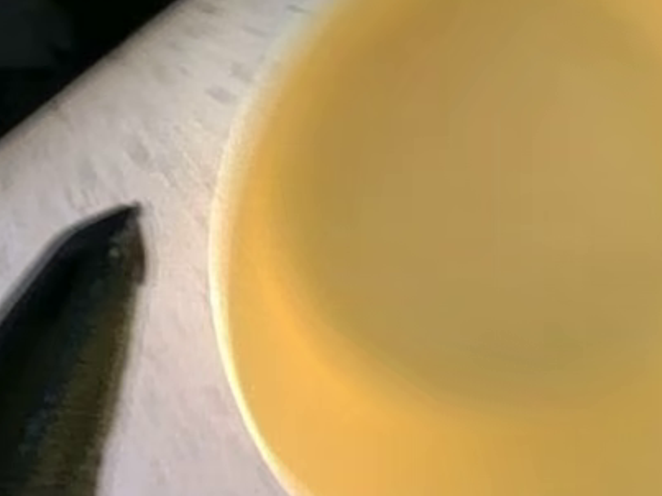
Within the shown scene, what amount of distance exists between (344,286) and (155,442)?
0.055m

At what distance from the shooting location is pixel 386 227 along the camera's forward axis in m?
0.214

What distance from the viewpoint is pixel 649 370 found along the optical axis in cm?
21.5

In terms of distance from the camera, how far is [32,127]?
8.09 inches

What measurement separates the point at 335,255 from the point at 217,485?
61mm

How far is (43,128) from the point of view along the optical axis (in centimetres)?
20.6

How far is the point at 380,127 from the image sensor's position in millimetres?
210

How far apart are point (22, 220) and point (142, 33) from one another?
0.043m

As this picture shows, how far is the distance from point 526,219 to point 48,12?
0.103m

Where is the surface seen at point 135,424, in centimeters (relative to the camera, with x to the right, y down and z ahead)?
(-4.2, 3.8, 22.7)

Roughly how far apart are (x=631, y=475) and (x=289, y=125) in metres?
0.095

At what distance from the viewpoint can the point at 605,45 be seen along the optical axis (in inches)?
8.65

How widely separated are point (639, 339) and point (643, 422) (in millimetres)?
17

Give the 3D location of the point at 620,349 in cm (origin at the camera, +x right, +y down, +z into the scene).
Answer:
(6.0, 2.1, 21.9)

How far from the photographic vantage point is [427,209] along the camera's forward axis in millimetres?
217

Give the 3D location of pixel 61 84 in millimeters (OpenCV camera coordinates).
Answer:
(-51, -31, 204)

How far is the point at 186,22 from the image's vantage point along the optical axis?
0.206 meters

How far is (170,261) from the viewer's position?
0.719 ft
